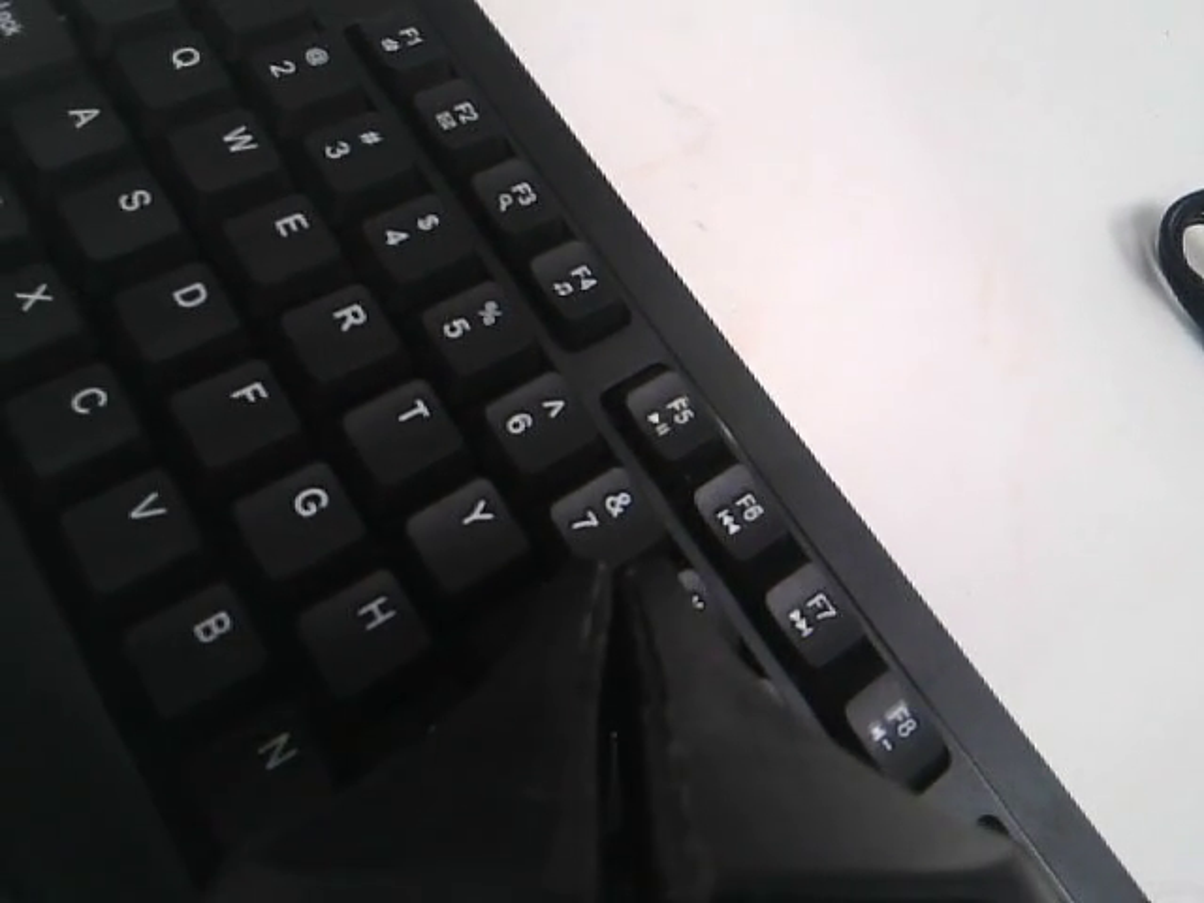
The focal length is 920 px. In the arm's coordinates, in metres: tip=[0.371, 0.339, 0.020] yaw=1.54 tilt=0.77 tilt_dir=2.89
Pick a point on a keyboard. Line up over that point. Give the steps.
Keyboard: pixel (358, 365)
Spot straight below the gripper: (588, 684)
Offset right in the image ≈ -0.037 m
Offset up in the image ≈ 0.047 m
Image right, in the arm's axes = (cos(yaw), sin(yaw)) = (cos(1.54), sin(1.54)) = (0.031, 1.000)
Image up, in the arm's axes = (-sin(yaw), cos(yaw)) = (-1.000, 0.031)
Move = offset right · image right + offset up · image up = -0.037 · (0.031, 1.000) + 0.047 · (-1.000, 0.031) = (-0.048, -0.036) m
New position = tip + move = (0.371, 0.339) + (-0.048, -0.036) = (0.323, 0.303) m
Length of the move = √((-0.048)² + (-0.036)²) = 0.060 m
Lined up already (within 0.02 m)? 0.060 ≥ 0.02, so no
